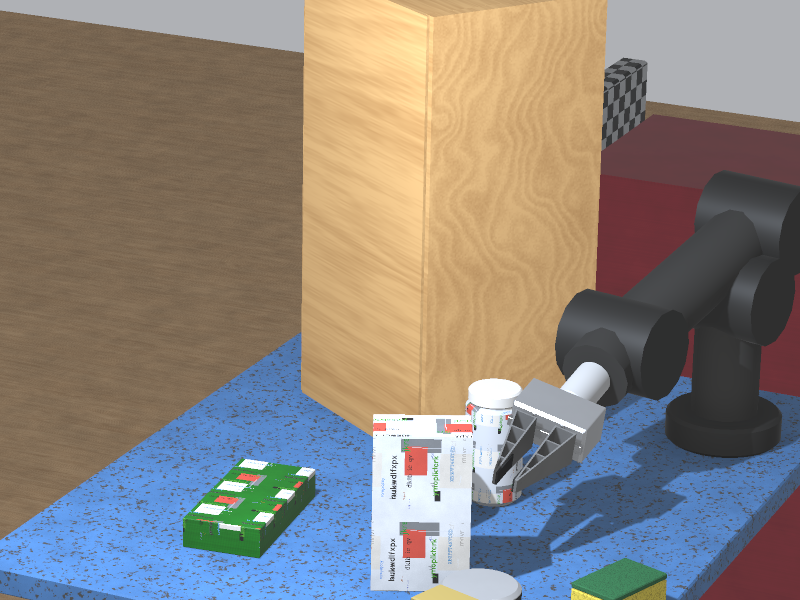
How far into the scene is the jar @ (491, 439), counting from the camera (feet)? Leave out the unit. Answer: 11.3
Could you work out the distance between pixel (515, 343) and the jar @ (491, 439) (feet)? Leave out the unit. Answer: 0.6
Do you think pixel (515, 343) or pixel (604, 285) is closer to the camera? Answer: pixel (515, 343)
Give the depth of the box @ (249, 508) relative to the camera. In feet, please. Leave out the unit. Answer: 11.1
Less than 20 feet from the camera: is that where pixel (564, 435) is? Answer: yes
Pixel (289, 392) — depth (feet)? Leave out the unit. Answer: 12.5
